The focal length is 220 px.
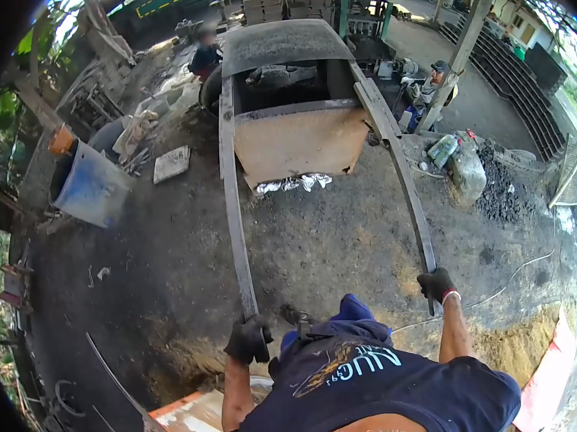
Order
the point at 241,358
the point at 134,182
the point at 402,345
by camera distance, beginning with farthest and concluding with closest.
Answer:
the point at 134,182 > the point at 402,345 > the point at 241,358

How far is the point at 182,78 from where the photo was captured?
336.1 cm

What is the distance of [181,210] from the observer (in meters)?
1.60

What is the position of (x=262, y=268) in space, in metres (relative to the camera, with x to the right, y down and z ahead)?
(-0.173, 0.340, 1.406)

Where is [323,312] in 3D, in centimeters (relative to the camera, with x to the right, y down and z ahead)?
(21.3, 60.6, 129.5)

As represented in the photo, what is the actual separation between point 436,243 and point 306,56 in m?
1.49

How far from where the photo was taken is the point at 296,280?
54.35 inches

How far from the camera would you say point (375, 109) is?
2.253ft

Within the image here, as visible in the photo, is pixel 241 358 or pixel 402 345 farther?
pixel 402 345

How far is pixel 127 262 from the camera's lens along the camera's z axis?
1.49m

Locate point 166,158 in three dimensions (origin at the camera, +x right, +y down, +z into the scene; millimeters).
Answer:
(-1127, -537, 1772)

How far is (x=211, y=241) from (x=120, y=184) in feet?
3.75

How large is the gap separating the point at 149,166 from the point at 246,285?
6.309 feet

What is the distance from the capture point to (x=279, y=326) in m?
1.29

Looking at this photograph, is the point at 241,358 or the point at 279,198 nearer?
the point at 241,358

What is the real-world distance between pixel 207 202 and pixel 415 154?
5.467 ft

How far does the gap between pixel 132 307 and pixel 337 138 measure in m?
1.94

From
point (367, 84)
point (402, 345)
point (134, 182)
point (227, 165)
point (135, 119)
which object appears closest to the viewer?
point (227, 165)

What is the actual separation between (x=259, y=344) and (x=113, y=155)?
333.2cm

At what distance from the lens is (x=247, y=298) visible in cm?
52.7

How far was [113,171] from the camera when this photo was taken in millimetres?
1471

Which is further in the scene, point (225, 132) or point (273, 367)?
point (225, 132)

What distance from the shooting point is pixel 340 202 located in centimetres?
152.5
